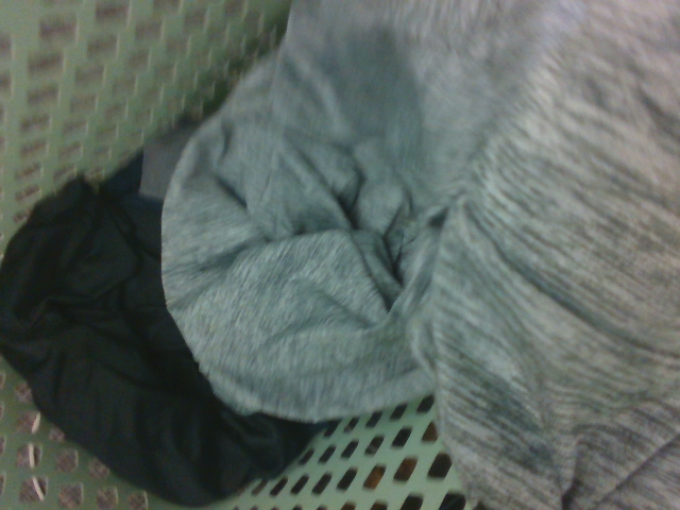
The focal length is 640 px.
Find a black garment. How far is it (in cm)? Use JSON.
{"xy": [107, 352], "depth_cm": 61.5}
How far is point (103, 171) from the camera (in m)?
0.641
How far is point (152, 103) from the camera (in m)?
0.576
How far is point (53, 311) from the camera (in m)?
0.630
